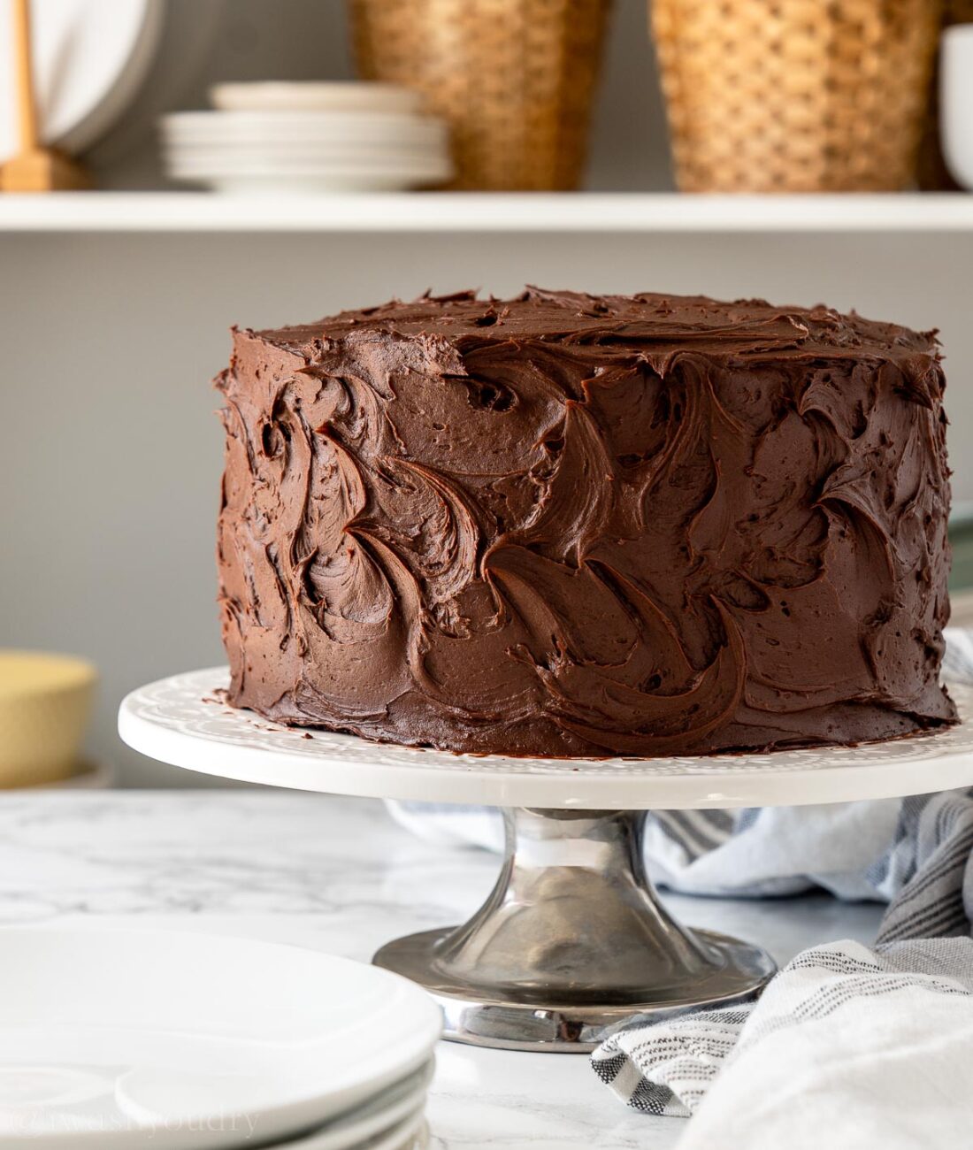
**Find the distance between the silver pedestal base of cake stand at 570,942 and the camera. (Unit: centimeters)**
93.8

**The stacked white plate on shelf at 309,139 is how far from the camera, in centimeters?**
134.6

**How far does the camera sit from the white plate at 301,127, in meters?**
1.342

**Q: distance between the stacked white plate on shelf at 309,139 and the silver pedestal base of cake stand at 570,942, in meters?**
0.566

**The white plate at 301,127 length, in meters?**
0.153

